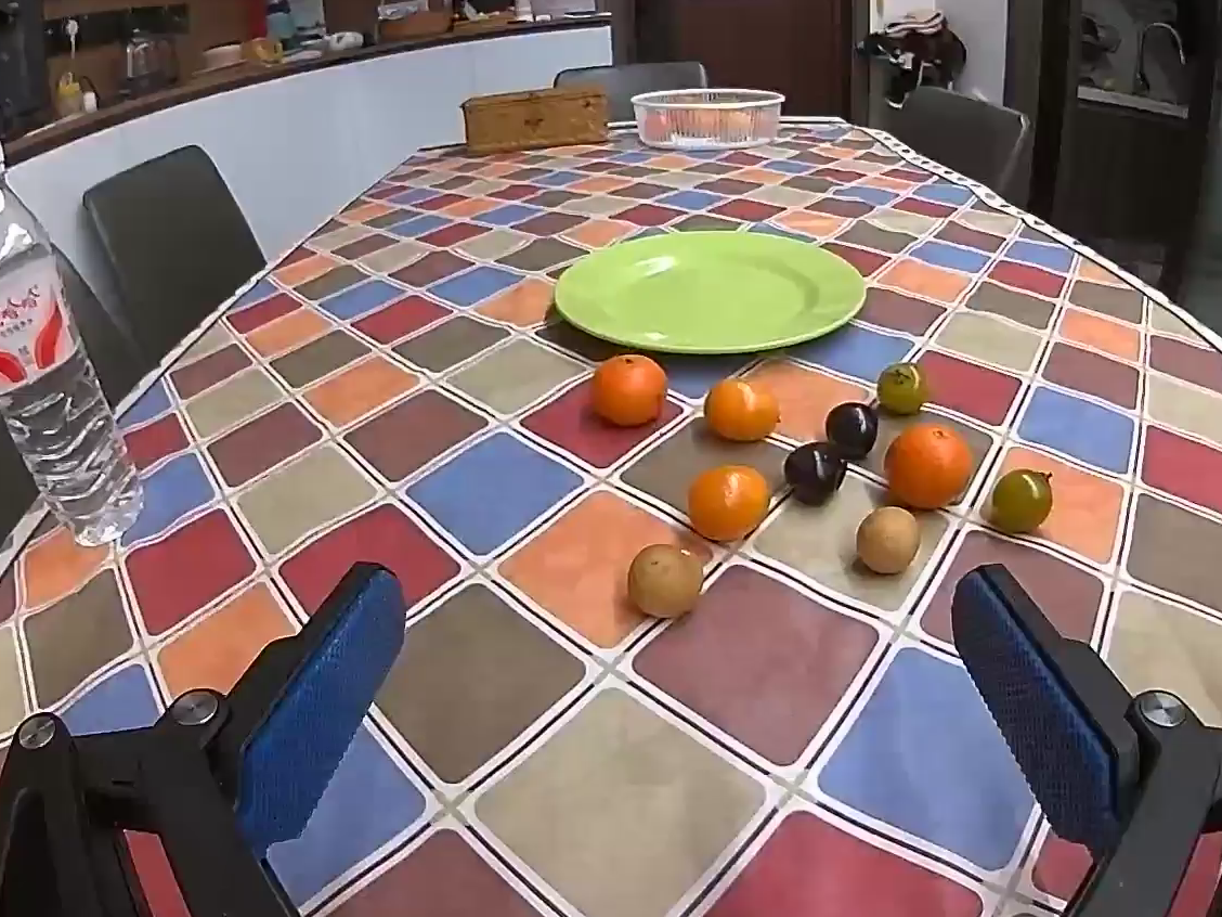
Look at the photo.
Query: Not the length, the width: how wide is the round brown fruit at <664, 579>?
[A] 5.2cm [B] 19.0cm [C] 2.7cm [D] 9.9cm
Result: C
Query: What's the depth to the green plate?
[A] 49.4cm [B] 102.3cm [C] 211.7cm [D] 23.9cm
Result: A
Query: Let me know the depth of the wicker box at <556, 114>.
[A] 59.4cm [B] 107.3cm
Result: B
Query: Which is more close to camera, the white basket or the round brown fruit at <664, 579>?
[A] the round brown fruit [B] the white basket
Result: A
